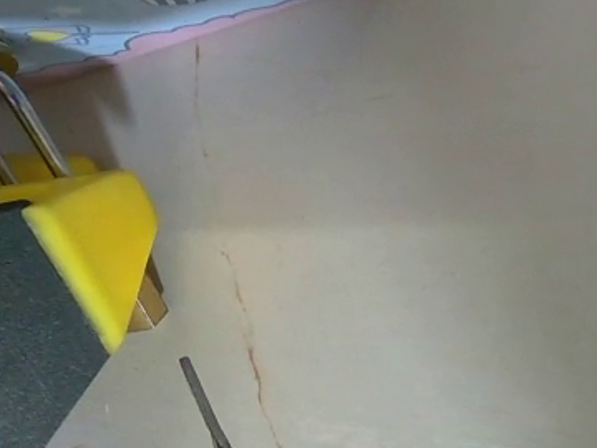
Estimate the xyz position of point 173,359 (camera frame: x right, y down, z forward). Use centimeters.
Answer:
(-3.3, 3.6, 16.9)

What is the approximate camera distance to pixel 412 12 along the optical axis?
127mm

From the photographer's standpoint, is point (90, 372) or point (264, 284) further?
point (264, 284)

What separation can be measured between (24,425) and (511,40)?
0.114 metres

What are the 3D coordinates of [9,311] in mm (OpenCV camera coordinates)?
(-53, 16, 115)

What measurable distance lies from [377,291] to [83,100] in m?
0.101

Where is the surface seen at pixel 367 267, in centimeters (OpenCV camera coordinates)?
(1.4, 0.9, 13.5)

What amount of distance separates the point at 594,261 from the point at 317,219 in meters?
0.055

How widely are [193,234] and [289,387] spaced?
0.045 meters

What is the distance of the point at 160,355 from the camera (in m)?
0.171

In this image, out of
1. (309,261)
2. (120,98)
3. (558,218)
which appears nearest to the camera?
(558,218)

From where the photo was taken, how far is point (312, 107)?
5.52 inches

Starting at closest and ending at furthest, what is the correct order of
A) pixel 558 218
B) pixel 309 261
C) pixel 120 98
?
pixel 558 218 → pixel 309 261 → pixel 120 98

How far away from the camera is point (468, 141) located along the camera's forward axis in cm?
12.3

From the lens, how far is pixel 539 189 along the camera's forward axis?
116mm

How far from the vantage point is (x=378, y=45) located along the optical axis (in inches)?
5.16

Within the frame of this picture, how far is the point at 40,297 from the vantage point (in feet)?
0.390

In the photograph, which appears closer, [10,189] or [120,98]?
[10,189]

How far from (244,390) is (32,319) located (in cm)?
5.7

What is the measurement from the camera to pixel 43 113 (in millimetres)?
191

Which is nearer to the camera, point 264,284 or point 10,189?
point 10,189

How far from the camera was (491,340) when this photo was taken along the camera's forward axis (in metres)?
0.122

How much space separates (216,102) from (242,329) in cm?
5.4
